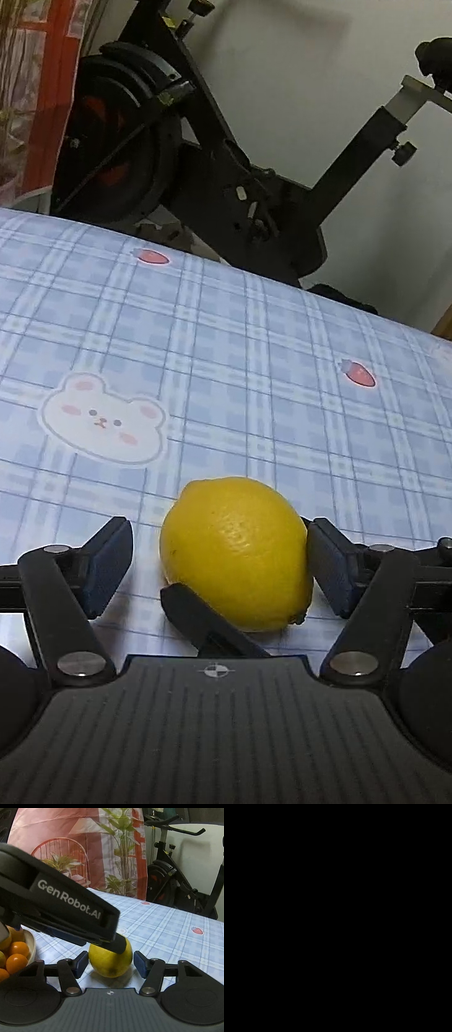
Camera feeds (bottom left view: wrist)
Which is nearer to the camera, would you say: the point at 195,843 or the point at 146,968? the point at 146,968
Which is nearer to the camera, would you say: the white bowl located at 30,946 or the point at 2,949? the point at 2,949
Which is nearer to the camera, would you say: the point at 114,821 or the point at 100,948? the point at 100,948
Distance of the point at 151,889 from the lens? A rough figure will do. around 116 cm
